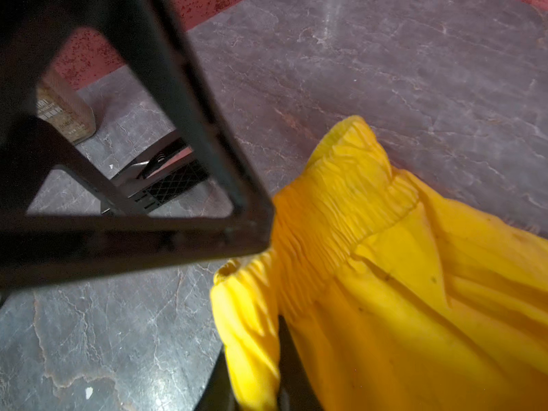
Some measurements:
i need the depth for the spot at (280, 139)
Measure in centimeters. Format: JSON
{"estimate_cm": 23.5}
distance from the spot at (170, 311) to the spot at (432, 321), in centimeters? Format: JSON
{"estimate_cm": 17.5}
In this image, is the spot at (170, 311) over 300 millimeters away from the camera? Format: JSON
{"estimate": false}
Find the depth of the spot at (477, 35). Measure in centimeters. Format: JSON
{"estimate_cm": 27.4}
